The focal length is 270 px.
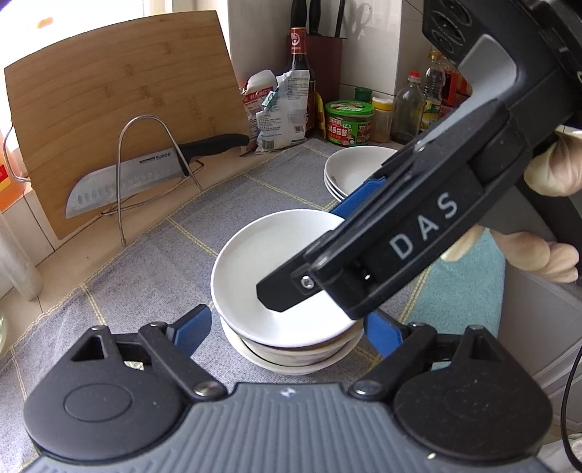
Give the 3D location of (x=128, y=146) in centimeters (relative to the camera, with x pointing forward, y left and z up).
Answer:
(29.4, 20.8, 12.7)

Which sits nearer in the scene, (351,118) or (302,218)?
(302,218)

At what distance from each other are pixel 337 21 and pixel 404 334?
649 millimetres

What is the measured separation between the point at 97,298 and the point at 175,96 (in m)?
0.294

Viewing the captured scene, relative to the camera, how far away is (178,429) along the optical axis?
1.77 inches

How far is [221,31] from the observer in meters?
0.347

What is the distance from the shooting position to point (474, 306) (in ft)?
0.814

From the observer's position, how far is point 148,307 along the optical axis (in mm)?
254

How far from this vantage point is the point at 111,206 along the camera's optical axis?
0.300 meters

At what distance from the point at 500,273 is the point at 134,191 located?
50.4 centimetres

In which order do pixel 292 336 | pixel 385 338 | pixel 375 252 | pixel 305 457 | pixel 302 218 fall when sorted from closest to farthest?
pixel 305 457
pixel 375 252
pixel 385 338
pixel 292 336
pixel 302 218

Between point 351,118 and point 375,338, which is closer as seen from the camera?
point 375,338

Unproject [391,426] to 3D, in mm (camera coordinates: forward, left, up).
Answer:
(46, -23, -40)

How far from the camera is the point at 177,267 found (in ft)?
0.962

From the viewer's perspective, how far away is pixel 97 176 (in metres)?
0.267

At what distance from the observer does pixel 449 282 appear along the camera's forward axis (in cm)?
27.5

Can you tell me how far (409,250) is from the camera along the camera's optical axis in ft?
0.230

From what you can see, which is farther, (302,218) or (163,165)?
(163,165)

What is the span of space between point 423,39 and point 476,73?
0.632 meters

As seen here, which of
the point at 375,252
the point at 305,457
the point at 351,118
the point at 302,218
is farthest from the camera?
the point at 351,118

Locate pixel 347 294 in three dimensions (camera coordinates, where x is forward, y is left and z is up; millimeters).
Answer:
(78, -18, -15)

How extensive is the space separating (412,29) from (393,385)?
2.306 ft

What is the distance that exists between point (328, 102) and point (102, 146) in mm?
488
